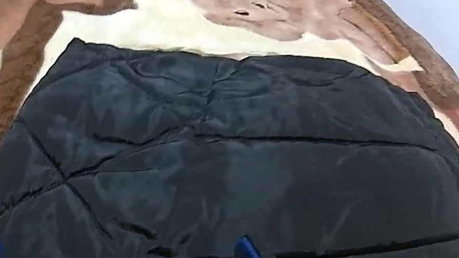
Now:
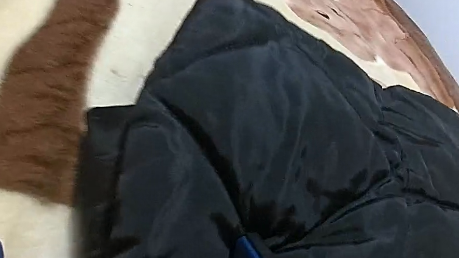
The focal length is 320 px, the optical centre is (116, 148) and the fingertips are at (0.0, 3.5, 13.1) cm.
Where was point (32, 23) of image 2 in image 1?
out of view
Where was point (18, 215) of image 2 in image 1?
out of view
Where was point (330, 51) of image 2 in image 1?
[161, 54]
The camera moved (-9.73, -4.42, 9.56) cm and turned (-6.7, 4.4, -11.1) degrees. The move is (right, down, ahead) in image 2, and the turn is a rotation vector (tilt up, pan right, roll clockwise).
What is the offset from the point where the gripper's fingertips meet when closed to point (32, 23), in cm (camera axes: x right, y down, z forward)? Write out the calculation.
Match in image 1: out of view, so can't triangulate
Depth by eye ≈ 23.7 cm
Right of the camera ≈ -6.7 cm
Down from the camera ≈ -10.1 cm
Offset = (right, down, depth) - fingertips = (-6.7, -10.1, 23.7) - (0.0, 3.5, 13.1) = (-6.7, -13.6, 10.6) cm
If I closed now, would that point be between the fingertips? no
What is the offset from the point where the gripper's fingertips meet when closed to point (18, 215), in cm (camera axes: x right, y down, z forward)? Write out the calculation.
Match in image 1: out of view, so can't triangulate
Depth by eye ≈ 15.1 cm
Right of the camera ≈ -4.8 cm
Down from the camera ≈ 3.3 cm
Offset = (right, down, depth) - fingertips = (-4.8, 3.3, 15.1) - (0.0, 3.5, 13.1) = (-4.8, -0.2, 2.0) cm
If I closed now, would that point be between the fingertips? no
